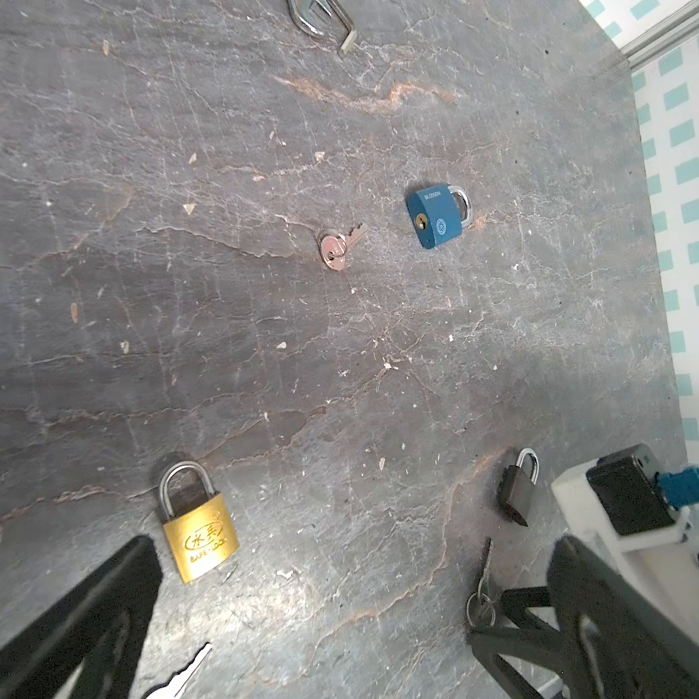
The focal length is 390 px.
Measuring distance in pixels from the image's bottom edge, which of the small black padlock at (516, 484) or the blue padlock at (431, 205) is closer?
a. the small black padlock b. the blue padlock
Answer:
a
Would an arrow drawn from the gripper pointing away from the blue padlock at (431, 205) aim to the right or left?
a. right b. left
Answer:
b
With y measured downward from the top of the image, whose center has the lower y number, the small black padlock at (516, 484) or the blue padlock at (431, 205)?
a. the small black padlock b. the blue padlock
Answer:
b
